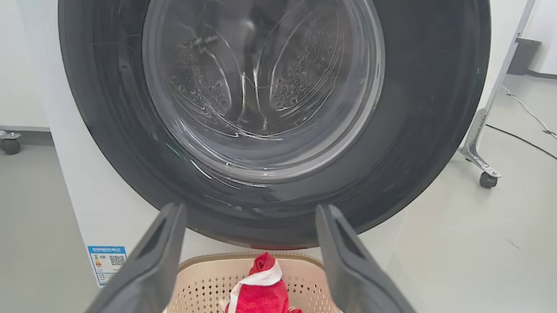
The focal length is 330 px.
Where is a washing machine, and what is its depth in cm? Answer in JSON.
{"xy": [261, 54], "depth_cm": 45.1}
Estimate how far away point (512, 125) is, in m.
1.755
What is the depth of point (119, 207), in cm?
54.0
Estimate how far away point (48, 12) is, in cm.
38.5
